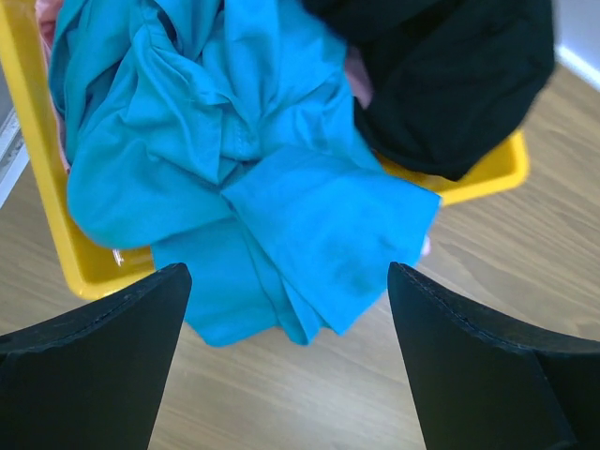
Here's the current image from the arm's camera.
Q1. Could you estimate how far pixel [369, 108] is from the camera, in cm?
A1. 29.6 cm.

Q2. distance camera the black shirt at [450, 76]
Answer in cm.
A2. 25.9 cm.

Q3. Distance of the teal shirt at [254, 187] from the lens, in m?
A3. 0.225 m.

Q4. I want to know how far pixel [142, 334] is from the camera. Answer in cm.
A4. 10.7 cm.

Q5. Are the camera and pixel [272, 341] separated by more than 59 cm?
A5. No.

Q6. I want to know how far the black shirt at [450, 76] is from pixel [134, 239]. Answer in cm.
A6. 24.4 cm.

